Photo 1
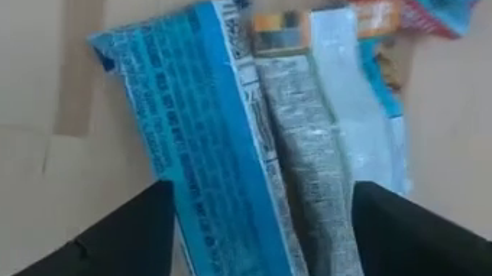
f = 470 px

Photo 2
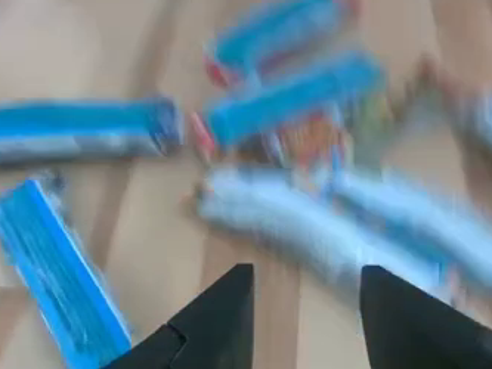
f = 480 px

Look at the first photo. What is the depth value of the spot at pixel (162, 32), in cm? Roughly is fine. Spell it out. ten centimetres
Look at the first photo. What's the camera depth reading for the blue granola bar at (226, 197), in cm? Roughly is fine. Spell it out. eleven centimetres
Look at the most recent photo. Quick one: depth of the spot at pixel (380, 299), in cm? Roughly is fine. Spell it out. nine centimetres
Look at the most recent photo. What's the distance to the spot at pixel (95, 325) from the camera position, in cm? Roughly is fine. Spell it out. nineteen centimetres
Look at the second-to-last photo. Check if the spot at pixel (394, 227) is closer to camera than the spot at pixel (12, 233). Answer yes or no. yes
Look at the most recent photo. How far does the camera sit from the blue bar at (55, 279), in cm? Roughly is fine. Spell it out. twenty centimetres
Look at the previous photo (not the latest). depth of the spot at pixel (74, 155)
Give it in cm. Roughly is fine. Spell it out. twelve centimetres
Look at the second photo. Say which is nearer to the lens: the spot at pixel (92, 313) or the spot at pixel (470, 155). the spot at pixel (92, 313)
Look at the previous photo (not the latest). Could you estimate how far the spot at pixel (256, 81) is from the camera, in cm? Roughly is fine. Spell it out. eleven centimetres
